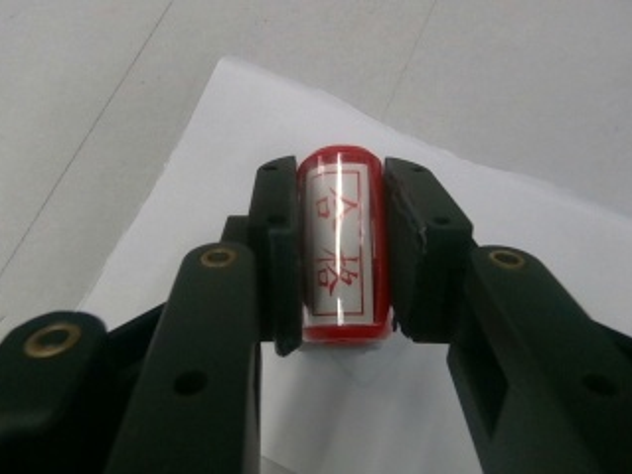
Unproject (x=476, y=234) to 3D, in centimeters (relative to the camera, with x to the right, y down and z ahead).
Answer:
(5.0, -0.1, 13.5)

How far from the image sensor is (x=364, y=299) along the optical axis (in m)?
0.10

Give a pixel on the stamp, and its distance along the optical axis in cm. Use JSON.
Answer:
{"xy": [342, 245], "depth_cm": 10.2}

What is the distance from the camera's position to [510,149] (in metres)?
0.14

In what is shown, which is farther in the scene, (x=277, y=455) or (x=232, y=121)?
(x=232, y=121)

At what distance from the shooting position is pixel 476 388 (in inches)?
3.00

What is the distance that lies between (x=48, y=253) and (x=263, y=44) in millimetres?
103

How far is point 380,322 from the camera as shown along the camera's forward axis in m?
0.10

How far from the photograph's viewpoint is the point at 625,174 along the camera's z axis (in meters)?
0.14

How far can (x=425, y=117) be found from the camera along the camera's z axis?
148 mm

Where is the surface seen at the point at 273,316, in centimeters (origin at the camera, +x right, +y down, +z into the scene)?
(-0.9, 1.7, 8.9)

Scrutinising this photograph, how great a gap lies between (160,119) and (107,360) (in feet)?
0.34

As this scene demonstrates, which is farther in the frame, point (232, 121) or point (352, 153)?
point (232, 121)

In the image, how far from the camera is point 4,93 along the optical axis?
0.496 feet

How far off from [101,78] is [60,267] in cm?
6.9

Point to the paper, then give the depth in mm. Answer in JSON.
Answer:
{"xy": [522, 237], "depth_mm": 135}

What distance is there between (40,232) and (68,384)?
0.10 metres

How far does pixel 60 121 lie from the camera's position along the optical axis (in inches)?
5.83
